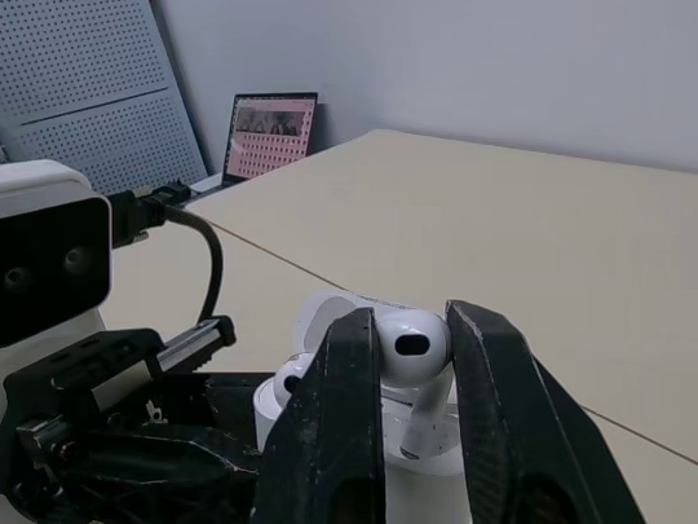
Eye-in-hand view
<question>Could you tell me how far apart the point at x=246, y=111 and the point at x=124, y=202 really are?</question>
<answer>about 943 mm</answer>
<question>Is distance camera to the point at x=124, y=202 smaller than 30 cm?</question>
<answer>yes</answer>
